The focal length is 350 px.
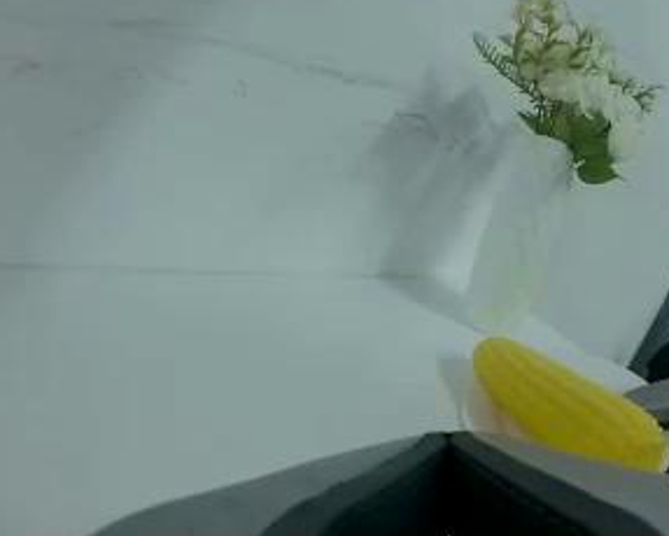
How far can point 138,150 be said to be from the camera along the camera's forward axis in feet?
1.004

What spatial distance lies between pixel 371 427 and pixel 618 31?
65.3 centimetres

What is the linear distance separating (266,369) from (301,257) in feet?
0.547

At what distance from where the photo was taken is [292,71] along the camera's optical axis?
312 millimetres

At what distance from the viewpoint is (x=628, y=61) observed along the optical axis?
40.1 centimetres

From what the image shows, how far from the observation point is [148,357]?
24.7cm

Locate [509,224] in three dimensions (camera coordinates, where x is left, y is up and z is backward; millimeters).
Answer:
(-167, 43, -310)

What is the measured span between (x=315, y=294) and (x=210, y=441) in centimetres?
19.7

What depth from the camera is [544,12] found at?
183mm

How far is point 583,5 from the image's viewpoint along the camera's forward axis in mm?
339

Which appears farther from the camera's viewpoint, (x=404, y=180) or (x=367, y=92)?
(x=404, y=180)

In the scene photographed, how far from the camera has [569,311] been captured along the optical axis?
646mm

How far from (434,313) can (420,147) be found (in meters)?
0.191

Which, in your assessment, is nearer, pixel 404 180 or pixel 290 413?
pixel 290 413

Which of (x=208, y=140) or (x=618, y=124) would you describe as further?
(x=208, y=140)

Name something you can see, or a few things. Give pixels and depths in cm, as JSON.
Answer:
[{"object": "corn", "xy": [567, 402], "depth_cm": 17.6}]

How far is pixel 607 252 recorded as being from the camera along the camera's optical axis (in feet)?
1.987

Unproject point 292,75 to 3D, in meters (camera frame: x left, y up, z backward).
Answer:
(0.046, 0.177, -0.313)
